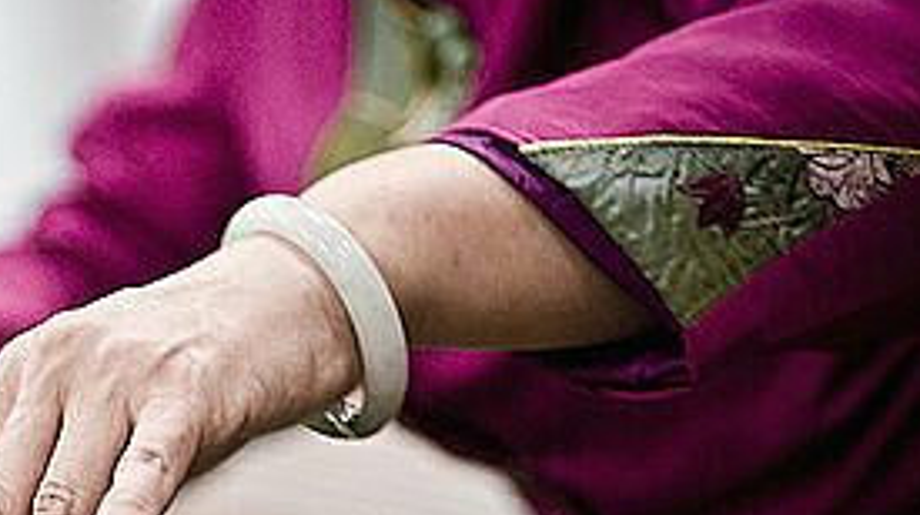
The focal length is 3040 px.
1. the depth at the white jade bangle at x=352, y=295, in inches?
35.1 inches.
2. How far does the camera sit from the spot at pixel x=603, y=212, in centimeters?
90.8 centimeters.
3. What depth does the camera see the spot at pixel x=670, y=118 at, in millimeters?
916 millimeters.
